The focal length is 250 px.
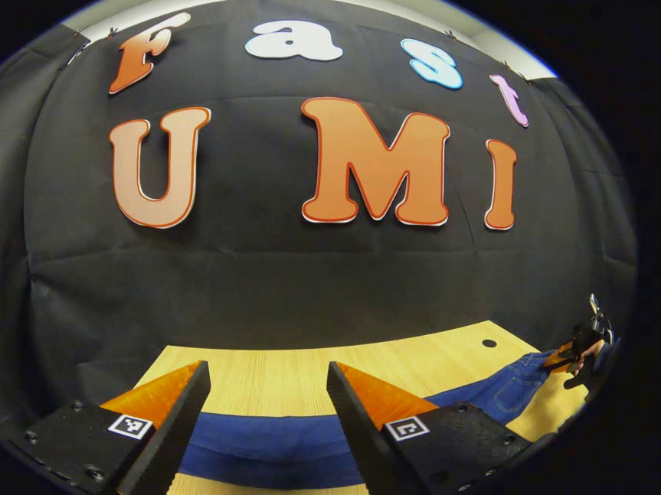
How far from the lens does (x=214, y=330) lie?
0.570 metres

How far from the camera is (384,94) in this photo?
0.463 metres

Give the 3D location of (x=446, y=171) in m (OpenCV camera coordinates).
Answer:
(0.294, -0.207, 0.527)

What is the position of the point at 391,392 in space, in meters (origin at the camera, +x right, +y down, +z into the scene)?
(0.037, 0.083, 0.105)

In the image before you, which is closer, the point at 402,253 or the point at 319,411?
the point at 319,411

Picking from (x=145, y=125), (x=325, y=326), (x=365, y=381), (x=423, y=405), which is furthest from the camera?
(x=325, y=326)

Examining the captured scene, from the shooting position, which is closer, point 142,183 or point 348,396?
point 348,396

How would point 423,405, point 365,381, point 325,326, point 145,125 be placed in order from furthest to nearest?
point 325,326 → point 145,125 → point 365,381 → point 423,405

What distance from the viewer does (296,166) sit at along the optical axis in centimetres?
48.4

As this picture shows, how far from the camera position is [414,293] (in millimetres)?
622

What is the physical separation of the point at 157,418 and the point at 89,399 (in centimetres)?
87.3

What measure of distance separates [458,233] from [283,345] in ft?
1.907

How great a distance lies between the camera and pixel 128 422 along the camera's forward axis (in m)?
0.043

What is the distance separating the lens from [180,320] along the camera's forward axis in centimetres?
53.6

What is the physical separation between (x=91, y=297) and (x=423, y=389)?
0.904 m

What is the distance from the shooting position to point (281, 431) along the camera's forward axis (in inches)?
12.67

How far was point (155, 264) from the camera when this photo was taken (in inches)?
18.99

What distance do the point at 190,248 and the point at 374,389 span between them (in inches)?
20.59

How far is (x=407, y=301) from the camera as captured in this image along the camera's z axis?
2.071 ft

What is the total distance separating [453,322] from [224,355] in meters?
0.722

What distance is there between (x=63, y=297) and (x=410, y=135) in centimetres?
100.1

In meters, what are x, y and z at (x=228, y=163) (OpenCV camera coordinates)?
(-0.203, -0.206, 0.455)

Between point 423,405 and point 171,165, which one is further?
point 171,165
